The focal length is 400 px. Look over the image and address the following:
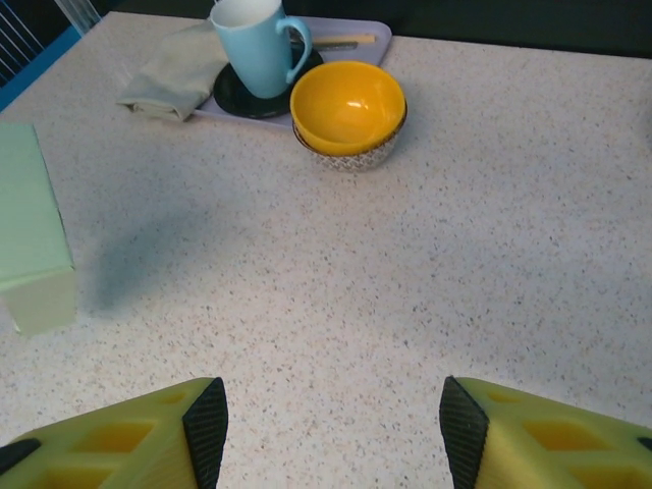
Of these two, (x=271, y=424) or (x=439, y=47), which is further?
(x=439, y=47)

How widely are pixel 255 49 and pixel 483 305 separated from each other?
36.6 cm

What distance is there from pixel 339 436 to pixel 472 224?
0.226 metres

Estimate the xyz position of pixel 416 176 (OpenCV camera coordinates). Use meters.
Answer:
(0.094, -0.076, 0.424)

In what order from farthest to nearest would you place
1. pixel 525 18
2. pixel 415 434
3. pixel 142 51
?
pixel 142 51, pixel 525 18, pixel 415 434

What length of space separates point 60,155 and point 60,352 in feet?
0.990

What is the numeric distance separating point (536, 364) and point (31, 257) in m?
0.372

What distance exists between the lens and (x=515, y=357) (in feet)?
1.035

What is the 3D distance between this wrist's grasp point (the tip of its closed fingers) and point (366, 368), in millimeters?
249

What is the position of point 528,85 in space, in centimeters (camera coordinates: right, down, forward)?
(23.5, -19.2, 46.4)

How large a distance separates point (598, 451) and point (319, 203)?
381 millimetres

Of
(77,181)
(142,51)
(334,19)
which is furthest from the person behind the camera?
(142,51)

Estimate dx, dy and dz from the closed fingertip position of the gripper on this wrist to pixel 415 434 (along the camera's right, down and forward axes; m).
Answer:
(0.065, 0.106, 0.207)

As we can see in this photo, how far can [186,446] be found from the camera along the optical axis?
0.070 m

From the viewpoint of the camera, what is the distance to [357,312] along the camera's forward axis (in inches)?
14.10

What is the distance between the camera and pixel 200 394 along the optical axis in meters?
0.078

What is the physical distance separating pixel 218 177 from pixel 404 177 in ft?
0.714

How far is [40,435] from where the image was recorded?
65 mm

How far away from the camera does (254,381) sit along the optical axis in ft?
1.121

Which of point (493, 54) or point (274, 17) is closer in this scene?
point (274, 17)

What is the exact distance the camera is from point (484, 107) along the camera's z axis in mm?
458

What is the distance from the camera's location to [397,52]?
1.756ft

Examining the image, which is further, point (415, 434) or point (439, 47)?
point (439, 47)

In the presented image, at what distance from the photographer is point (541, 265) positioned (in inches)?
13.79

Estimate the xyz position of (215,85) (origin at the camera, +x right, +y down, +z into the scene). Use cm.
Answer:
(-15.0, -21.9, 53.1)

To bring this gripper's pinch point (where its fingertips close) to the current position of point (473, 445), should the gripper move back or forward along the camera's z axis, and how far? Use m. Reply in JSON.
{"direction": "back", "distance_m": 0.020}

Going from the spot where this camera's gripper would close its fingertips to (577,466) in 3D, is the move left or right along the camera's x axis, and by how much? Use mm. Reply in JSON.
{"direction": "right", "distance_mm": 34}
